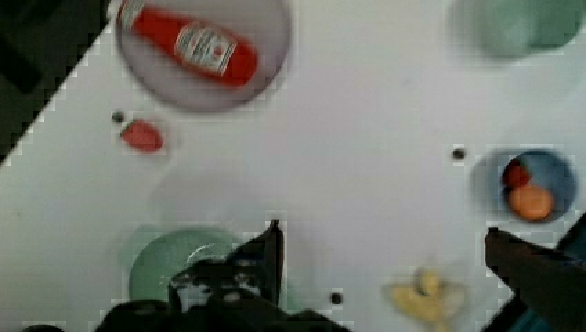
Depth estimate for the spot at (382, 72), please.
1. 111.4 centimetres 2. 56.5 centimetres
2
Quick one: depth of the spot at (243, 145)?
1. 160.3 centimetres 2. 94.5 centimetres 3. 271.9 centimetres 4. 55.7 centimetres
4
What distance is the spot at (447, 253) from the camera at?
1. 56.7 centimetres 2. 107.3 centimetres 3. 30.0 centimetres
1
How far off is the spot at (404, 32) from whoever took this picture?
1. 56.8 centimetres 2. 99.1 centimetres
1
